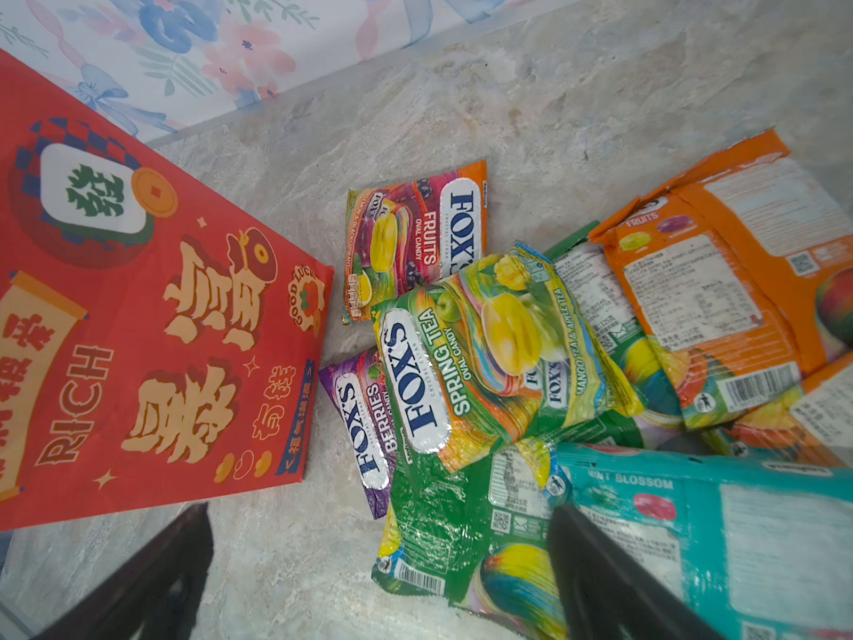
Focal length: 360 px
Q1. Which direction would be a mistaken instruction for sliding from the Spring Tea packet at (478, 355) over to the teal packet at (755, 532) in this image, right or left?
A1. Left.

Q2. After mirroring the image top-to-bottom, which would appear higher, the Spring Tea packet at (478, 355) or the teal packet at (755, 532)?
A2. The teal packet.

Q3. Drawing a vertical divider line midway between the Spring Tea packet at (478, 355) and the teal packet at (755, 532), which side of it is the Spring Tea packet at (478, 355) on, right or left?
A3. Left.

